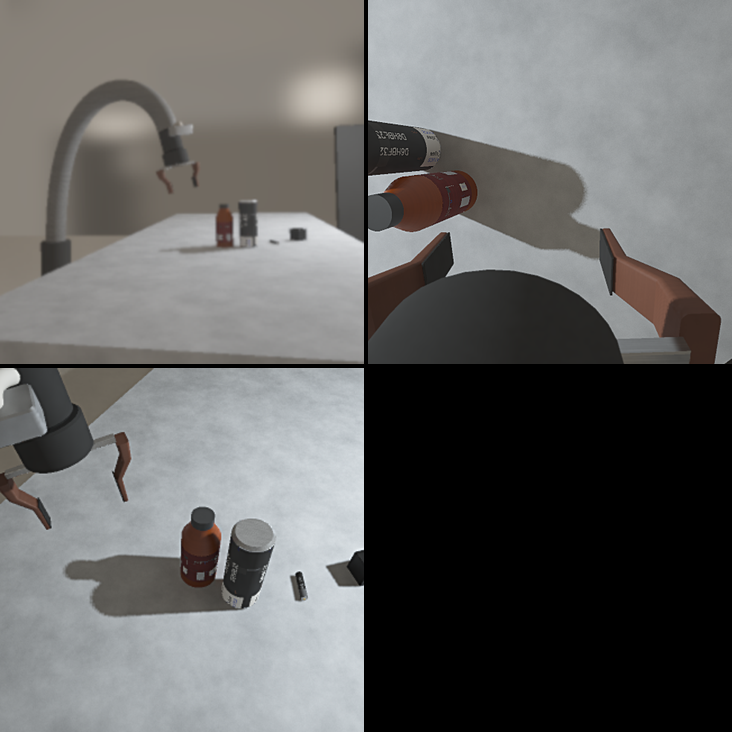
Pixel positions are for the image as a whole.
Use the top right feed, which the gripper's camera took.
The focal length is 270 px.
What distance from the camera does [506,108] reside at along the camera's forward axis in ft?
1.042

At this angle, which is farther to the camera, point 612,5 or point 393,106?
point 393,106

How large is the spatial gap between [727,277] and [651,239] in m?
0.089

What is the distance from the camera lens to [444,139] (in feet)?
1.107

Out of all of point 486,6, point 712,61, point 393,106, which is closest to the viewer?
point 712,61

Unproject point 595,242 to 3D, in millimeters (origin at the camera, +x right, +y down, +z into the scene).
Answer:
(53, 71, 314)

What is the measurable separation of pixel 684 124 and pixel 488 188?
235 mm

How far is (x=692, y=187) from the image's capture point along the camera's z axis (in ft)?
0.942

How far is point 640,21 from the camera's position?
0.918 ft

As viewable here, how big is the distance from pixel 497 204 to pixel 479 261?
0.255 ft

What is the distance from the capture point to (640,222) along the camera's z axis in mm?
302

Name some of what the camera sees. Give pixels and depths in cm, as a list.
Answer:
- can (391, 148): 25.8 cm
- bottle (418, 201): 24.1 cm

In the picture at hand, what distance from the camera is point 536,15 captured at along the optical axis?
0.300m

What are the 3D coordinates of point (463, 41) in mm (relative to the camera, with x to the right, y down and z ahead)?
(-103, -168, 319)

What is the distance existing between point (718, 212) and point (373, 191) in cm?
42.5

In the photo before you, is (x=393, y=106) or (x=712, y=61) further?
(x=393, y=106)

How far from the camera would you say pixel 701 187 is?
0.935ft

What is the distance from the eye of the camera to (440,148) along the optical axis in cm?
33.4
